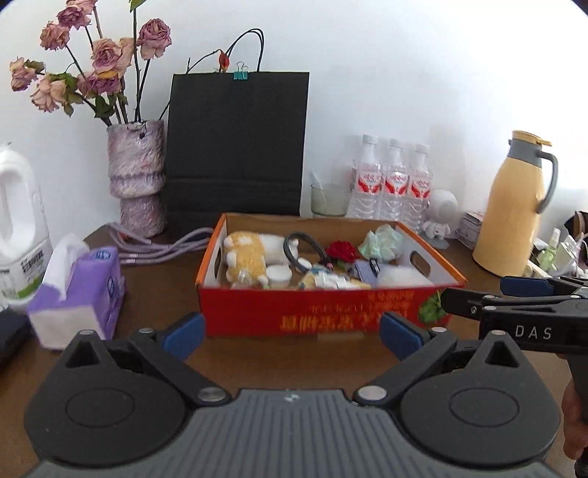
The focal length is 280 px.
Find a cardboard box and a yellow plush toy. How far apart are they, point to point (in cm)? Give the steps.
Cardboard box: at (231, 311), depth ~ 27.6 cm
Yellow plush toy: at (243, 248), depth ~ 38.7 cm
Offset in the image plane ~ 6.5 cm
Depth offset = 38.7 - 27.6 = 11.1 cm
Total distance = sqrt(offset in the image plane**2 + depth offset**2) = sqrt(6.5**2 + 11.1**2) = 12.9 cm
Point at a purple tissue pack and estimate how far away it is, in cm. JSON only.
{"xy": [92, 302], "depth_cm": 21.8}
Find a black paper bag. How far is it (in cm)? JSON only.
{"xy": [235, 135], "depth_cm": 44.2}
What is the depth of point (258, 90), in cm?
41.5
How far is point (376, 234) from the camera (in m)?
0.474
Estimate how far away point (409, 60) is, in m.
0.477
